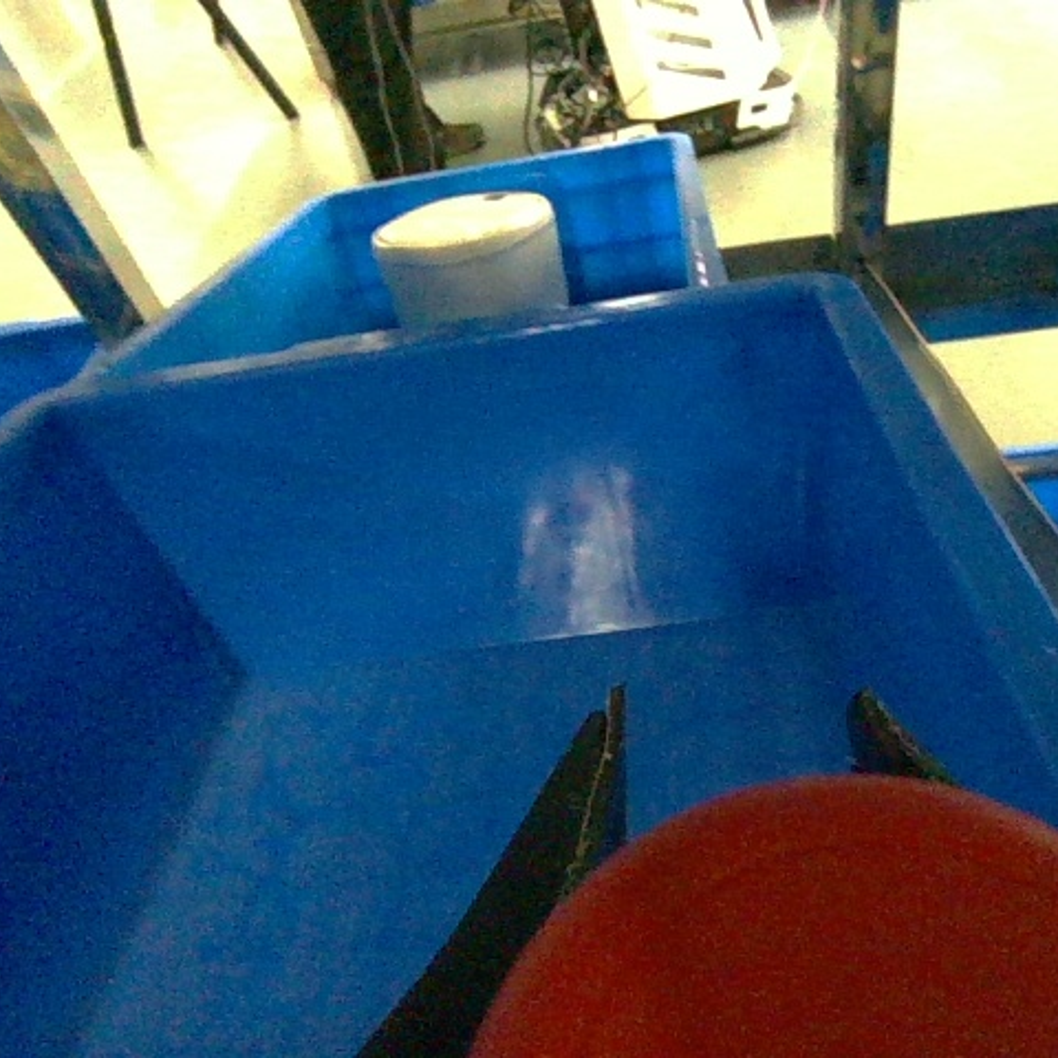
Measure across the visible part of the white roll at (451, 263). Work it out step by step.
Real span ~ 14.1 cm
Opposite edges: (383, 275), (562, 245)
Span in pixels = sqrt((562 - 383)**2 + (275 - 245)**2) = 181 px
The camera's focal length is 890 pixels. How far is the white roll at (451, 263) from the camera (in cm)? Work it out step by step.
Distance = focal length * real span / span in pixels = 890 * 14.1 / 181 = 69.3 cm
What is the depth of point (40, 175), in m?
0.673
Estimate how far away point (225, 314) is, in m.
0.566
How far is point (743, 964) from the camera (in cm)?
6.1
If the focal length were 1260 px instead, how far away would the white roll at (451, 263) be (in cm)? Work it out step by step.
Distance = focal length * real span / span in pixels = 1260 * 14.1 / 181 = 98.2 cm
